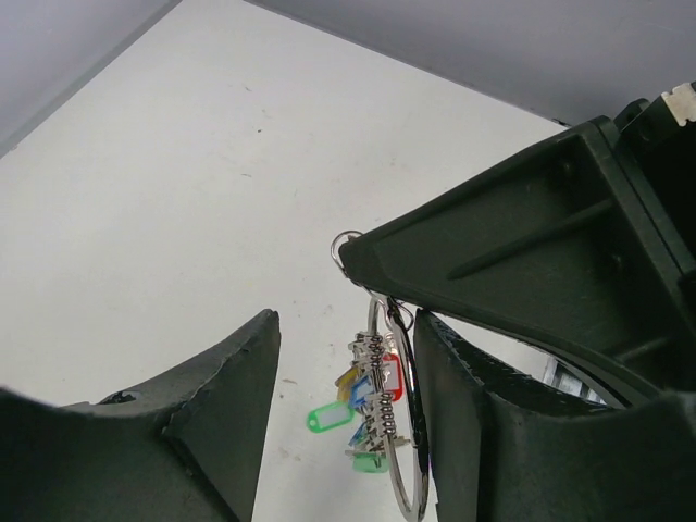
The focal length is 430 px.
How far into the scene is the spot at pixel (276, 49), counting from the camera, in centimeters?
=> Around 64.4 cm.
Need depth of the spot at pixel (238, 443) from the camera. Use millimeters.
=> The camera is 90 mm from the spot at pixel (238, 443).
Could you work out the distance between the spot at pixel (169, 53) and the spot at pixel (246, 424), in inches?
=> Roughly 27.0 in in a straight line.
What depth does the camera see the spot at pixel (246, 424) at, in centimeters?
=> Depth: 9.6 cm.
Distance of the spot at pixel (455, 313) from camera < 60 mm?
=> No
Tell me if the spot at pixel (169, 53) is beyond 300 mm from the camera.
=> Yes
